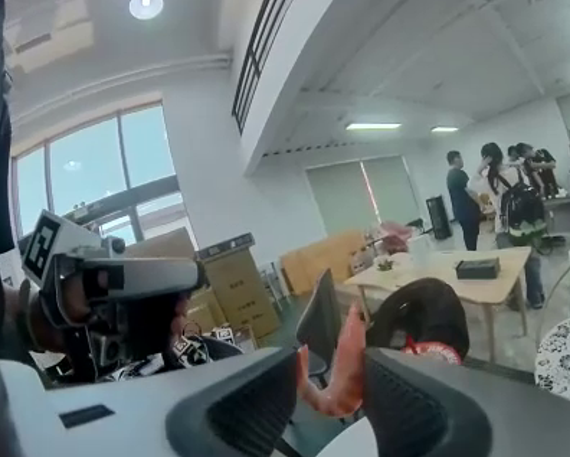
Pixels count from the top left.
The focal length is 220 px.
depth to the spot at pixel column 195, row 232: 143in
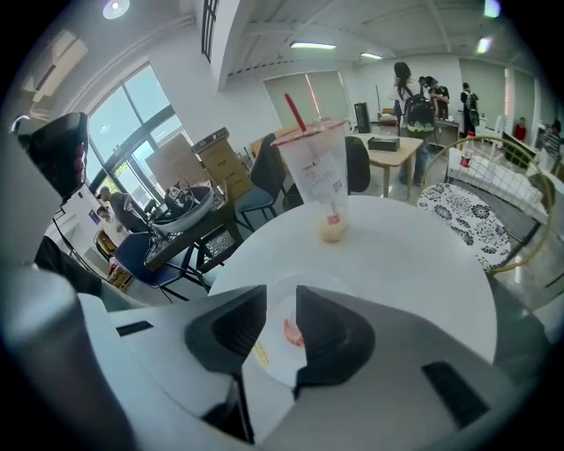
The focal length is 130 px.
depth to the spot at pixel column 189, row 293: 49in
